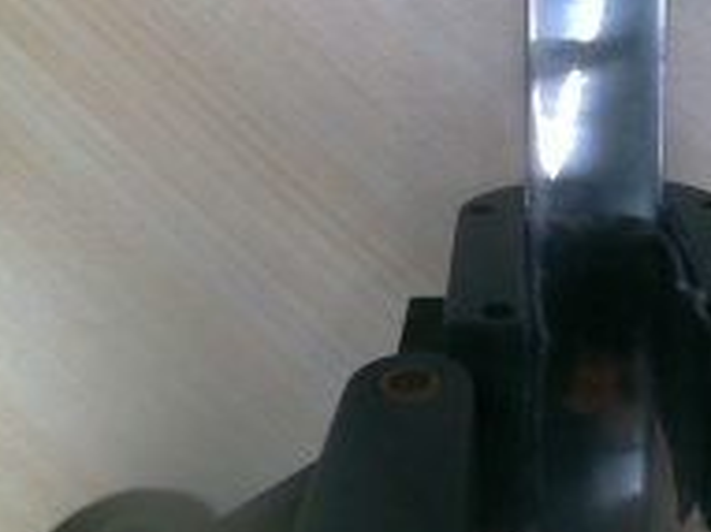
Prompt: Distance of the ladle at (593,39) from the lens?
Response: Roughly 8.3 centimetres from the viewpoint.

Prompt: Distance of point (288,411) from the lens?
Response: Roughly 12.1 centimetres from the viewpoint.

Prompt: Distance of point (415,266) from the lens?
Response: Roughly 11.4 centimetres from the viewpoint.

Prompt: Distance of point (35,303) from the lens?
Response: Roughly 12.8 centimetres from the viewpoint.

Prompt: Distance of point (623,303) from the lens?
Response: Roughly 8.5 centimetres from the viewpoint.

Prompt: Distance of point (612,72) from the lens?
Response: Roughly 8.3 centimetres from the viewpoint.

